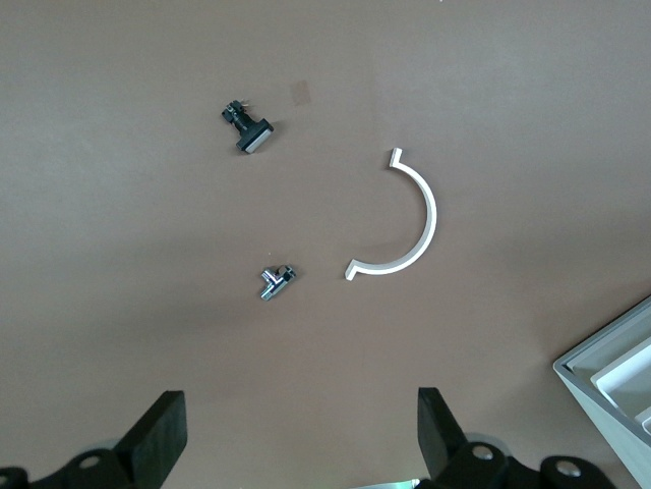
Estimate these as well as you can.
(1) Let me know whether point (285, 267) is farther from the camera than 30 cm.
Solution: Yep.
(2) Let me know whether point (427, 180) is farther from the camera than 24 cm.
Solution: Yep.
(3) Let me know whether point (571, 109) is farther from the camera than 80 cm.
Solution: Nope.
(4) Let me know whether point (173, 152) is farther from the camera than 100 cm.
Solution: Nope.
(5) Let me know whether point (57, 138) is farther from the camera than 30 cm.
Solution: Yep.
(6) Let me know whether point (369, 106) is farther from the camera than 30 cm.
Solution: Yep.
